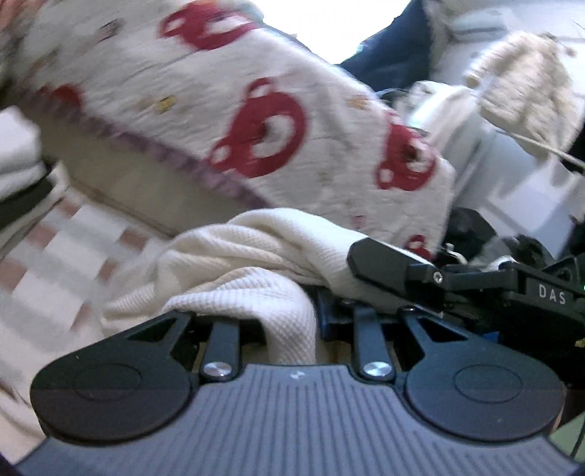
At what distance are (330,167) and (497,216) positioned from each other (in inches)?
32.90

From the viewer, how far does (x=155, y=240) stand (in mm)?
627

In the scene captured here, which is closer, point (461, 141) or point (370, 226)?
point (370, 226)

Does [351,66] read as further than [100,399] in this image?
Yes

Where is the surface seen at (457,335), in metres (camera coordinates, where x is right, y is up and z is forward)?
(0.053, -0.032, 0.074)

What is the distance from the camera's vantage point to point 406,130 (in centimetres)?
67.3

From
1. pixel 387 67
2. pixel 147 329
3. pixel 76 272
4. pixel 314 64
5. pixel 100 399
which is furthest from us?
pixel 387 67

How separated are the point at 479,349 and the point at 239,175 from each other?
62.5 centimetres

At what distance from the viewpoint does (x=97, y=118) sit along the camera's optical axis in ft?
1.683

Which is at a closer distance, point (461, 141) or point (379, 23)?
point (461, 141)

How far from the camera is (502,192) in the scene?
0.959 metres

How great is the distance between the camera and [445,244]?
892 millimetres

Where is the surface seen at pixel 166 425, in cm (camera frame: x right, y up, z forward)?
(-2.6, -3.8, 4.1)

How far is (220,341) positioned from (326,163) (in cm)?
62.6

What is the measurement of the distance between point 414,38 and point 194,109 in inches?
73.69

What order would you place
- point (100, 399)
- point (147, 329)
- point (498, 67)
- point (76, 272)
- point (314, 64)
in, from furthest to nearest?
point (498, 67) > point (314, 64) > point (76, 272) > point (147, 329) > point (100, 399)

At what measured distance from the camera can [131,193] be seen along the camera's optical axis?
615 mm

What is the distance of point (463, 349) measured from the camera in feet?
0.207

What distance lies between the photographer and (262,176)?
2.109ft

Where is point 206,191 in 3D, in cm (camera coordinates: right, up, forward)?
(-22.2, 11.0, 65.0)

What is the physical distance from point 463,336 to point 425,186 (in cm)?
75.5

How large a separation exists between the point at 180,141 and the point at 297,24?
5.993 ft

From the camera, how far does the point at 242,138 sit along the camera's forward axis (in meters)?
0.610
